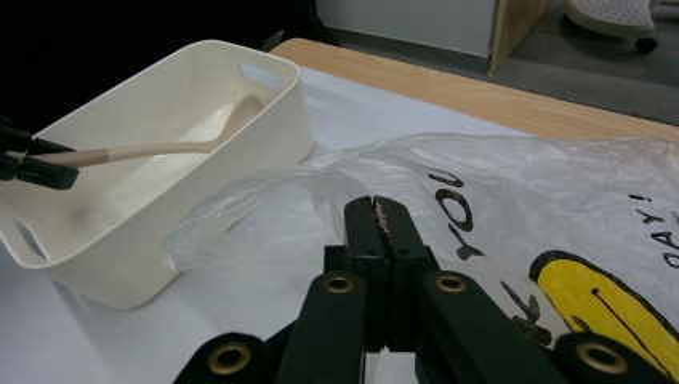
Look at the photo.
How far is the bin near (241,151) located from pixel (383,82)? (in cm) Round it. Just the number.
Answer:
27
How far is the spoon near (160,148) located from pixel (104,240)? (in cm) Round it. Just the number.
Answer:
15
How far is pixel (650,61) located from pixel (415,242)? (in cm) Round it. Just the number.
Answer:
176
How far is pixel (213,72) located from pixel (53,362)? (in cm) Round it. Just the number.
Answer:
35
I want to know how far the bin near (241,151) is from the camera. (in cm) Round it. Just the number.
Answer:
30
In terms of depth, which comes first from the camera: the spoon near (160,148) or pixel (295,26)?
Answer:
spoon near (160,148)
What's the camera's distance to pixel (53,362)? (in cm) Round it. Just the number.
Answer:
28
